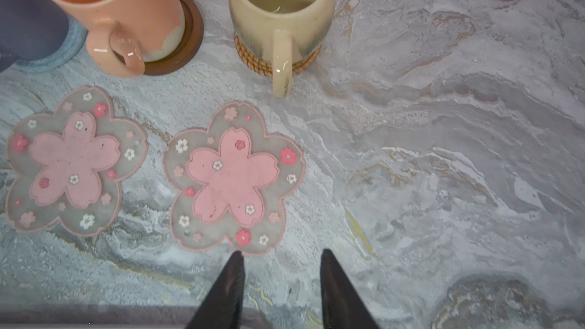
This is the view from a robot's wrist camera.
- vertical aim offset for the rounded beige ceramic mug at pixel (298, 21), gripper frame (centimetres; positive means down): -8.0
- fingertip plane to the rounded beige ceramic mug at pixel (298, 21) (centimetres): 14.2
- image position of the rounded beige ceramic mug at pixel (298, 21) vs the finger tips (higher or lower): higher
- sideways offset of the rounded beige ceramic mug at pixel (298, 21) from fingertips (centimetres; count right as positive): 1.7
